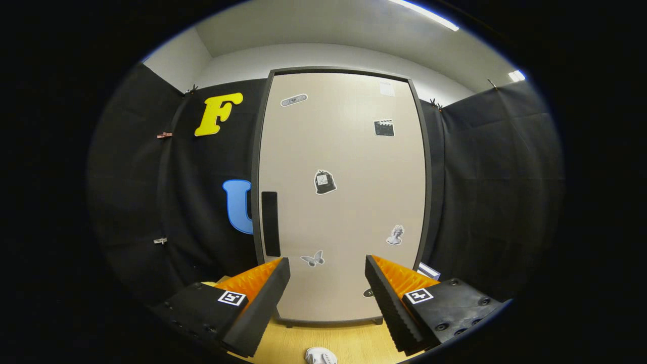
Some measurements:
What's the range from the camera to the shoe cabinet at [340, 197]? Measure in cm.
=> 31.6 cm
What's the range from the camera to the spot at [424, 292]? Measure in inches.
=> 2.5 in
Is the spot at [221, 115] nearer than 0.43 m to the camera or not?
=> No
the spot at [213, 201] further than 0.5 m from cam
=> Yes
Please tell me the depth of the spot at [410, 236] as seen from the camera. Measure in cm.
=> 31.8 cm
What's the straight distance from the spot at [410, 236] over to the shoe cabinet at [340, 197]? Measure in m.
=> 0.184 m
